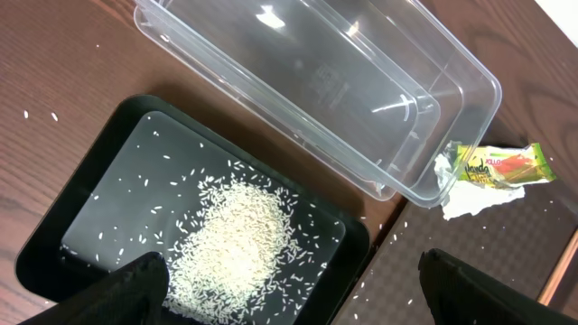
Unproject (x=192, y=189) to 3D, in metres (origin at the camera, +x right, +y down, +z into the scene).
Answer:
(-0.098, 0.026, 0.292)

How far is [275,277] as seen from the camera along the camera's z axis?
318 mm

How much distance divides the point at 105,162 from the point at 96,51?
0.10 metres

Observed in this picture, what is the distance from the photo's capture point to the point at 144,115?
27.6 cm

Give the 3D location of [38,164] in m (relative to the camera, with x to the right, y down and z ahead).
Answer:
(-0.229, 0.002, 0.262)

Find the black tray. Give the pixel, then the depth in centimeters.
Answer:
[99,217], 27.4 centimeters

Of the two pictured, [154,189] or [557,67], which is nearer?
[154,189]

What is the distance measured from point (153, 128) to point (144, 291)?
0.740 ft

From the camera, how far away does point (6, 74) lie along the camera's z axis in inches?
9.99

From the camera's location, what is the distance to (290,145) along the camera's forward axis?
317 mm

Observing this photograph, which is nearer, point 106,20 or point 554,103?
point 106,20

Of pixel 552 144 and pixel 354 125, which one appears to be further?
pixel 552 144

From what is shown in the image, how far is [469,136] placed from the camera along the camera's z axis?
265mm

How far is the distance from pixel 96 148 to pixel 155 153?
0.05 m

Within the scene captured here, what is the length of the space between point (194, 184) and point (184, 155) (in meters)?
0.03

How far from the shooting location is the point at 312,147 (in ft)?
1.05

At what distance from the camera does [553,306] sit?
0.41m

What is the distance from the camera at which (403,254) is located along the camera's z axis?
1.168ft
